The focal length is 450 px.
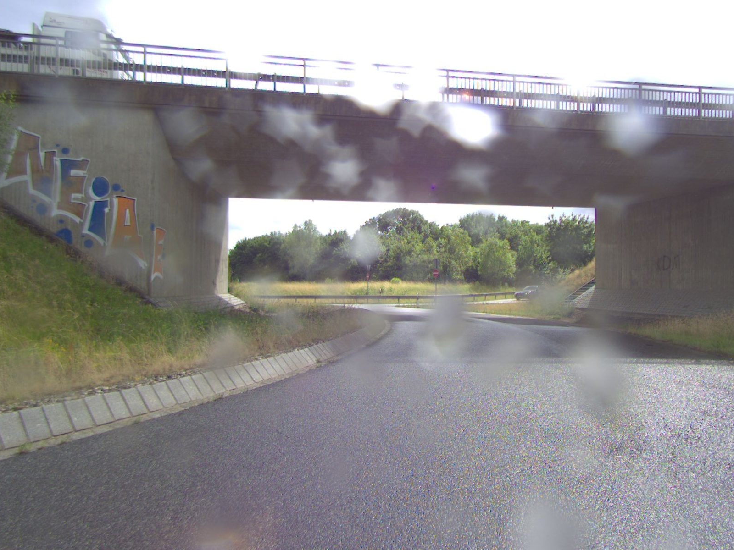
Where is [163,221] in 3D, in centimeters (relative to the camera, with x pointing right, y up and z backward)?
(-617, 158, -1393)

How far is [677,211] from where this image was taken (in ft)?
66.1

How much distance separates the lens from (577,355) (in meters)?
8.90

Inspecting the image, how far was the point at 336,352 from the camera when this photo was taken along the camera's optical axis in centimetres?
863

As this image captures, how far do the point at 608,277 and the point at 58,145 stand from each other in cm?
2537

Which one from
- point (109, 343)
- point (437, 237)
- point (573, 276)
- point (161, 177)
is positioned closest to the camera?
point (109, 343)

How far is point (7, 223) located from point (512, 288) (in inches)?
1957

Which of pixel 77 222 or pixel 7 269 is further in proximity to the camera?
pixel 77 222

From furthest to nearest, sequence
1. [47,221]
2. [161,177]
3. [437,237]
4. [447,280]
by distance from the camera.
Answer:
[437,237] → [447,280] → [161,177] → [47,221]

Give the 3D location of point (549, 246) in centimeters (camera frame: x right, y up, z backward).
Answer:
(3006, 445, -7348)

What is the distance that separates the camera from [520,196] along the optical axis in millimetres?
22165

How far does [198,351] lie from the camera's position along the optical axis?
7220 millimetres

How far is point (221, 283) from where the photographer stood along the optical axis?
22.8 meters

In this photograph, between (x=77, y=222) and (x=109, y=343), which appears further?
(x=77, y=222)

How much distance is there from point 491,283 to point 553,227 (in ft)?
74.1

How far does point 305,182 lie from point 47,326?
40.8ft

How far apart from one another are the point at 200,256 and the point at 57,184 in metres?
6.69

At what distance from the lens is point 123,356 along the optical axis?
6.38 meters

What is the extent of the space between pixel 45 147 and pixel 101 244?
2819 mm

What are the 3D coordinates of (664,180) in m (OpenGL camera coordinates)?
(11.98, 3.65, -17.87)

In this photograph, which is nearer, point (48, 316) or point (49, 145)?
point (48, 316)

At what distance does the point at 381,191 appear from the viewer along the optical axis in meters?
21.1

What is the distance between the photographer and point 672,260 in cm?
2037
